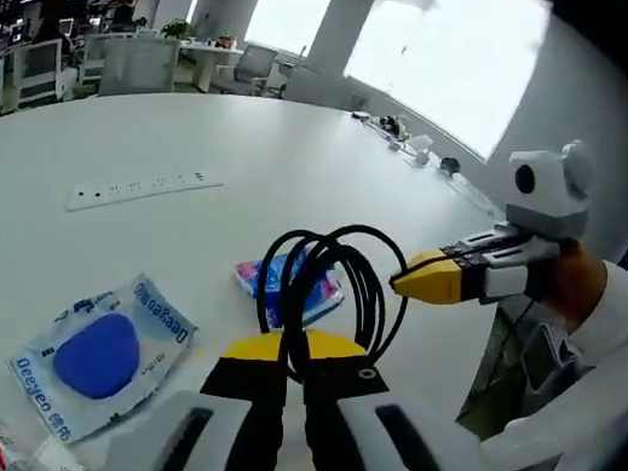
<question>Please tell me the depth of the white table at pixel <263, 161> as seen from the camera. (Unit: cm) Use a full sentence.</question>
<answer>The z-distance from the camera to the white table at pixel <263, 161> is 57.5 centimetres.</answer>
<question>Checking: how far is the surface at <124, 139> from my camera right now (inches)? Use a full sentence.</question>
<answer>From the lens, the surface at <124, 139> is about 17.0 inches away.</answer>
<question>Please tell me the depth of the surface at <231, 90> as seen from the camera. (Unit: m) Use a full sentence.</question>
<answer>Along the camera's viewing axis, the surface at <231, 90> is 2.459 metres out.</answer>
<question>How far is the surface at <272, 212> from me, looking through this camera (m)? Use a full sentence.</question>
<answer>The camera sees the surface at <272, 212> at a depth of 0.451 metres.</answer>
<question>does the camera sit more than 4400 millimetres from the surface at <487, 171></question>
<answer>no</answer>
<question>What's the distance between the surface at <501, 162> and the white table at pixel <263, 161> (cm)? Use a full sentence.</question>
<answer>The segment joining the surface at <501, 162> and the white table at pixel <263, 161> has a length of 206.7 centimetres.</answer>
